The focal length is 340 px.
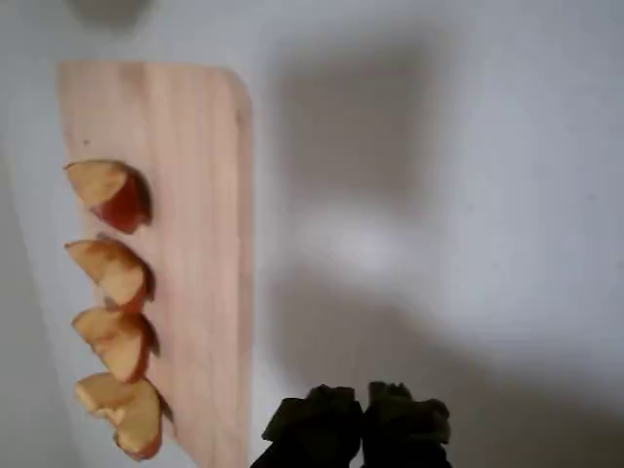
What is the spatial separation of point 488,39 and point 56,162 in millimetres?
287

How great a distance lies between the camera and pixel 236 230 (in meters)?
0.160

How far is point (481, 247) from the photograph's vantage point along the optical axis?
10.0 centimetres

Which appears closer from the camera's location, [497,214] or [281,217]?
[497,214]

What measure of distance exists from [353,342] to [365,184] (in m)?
0.065

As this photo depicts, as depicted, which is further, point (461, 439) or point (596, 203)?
point (461, 439)

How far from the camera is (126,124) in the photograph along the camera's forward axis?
18.8 centimetres

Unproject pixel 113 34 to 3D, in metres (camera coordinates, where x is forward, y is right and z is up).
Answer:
(0.172, -0.087, 0.112)

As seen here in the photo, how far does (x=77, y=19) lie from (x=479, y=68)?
211 mm

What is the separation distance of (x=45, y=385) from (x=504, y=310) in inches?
20.68

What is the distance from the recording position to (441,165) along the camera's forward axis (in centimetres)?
10.0

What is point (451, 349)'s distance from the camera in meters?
0.115

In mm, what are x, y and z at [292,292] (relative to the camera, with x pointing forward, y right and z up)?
(152, 3, -17)

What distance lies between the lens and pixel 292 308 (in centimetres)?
15.4

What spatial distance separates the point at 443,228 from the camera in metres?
0.105

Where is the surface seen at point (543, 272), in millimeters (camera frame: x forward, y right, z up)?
(93, 71, -5)

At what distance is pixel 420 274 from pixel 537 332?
0.117ft

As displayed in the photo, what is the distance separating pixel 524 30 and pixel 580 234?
5.2 centimetres

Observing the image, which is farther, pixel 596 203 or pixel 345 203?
pixel 345 203

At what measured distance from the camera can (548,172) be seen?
8.6 centimetres

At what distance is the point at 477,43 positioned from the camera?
8.6 cm
